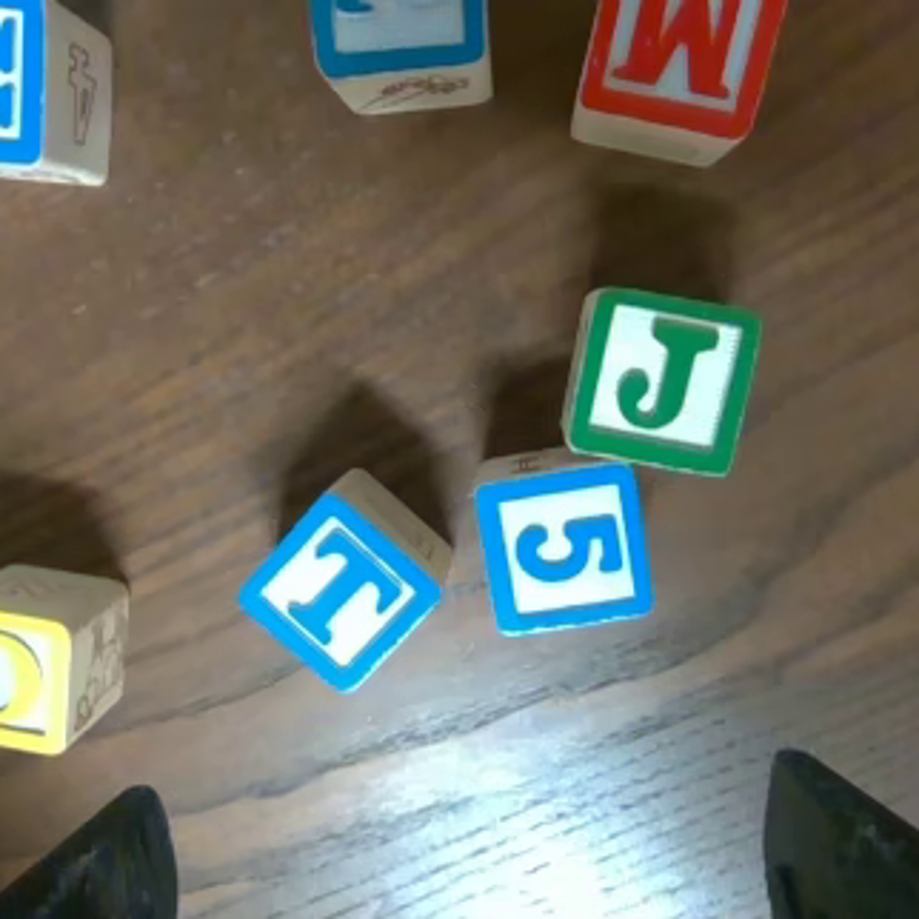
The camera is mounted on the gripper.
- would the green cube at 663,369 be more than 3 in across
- Nope
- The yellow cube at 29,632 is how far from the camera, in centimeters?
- I'd say 18.8 cm.
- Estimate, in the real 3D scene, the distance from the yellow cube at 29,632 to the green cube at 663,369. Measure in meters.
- About 0.135 m apart.
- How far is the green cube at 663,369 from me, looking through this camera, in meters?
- Close to 0.166 m.
